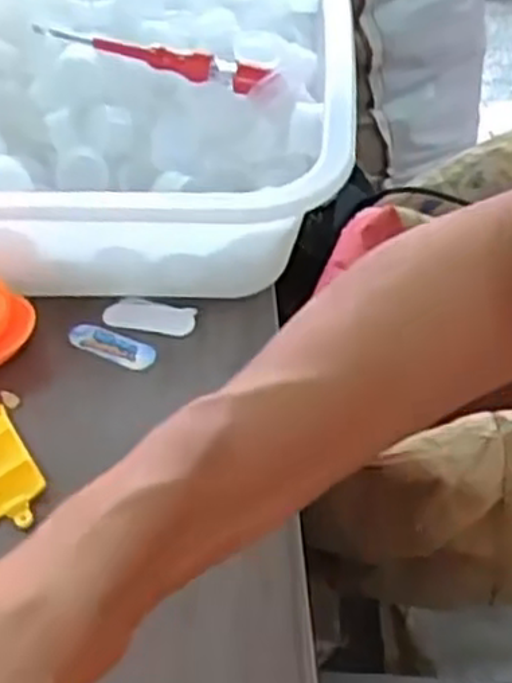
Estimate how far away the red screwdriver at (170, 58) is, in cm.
52.6
